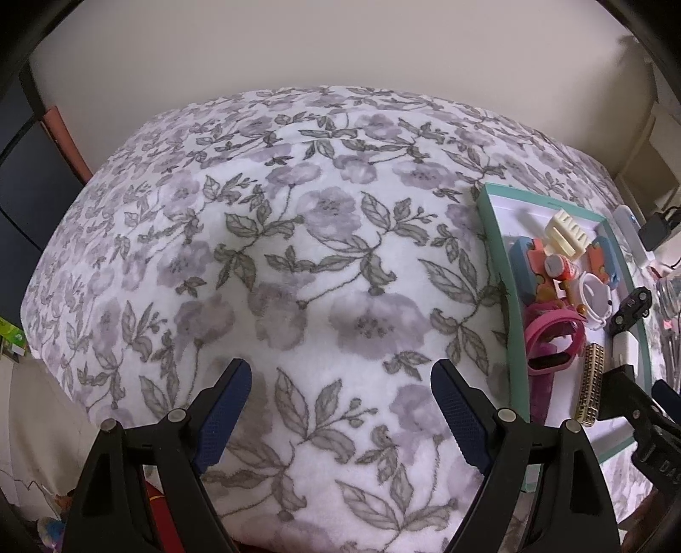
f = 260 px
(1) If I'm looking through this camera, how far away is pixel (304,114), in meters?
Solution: 0.364 m
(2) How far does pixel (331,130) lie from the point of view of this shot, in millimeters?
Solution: 328 mm
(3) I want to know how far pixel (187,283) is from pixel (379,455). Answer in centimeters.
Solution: 23.0 cm
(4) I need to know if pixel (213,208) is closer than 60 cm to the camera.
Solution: yes
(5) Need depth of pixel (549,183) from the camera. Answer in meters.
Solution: 0.274 m
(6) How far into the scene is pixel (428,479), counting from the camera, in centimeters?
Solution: 14.5 cm
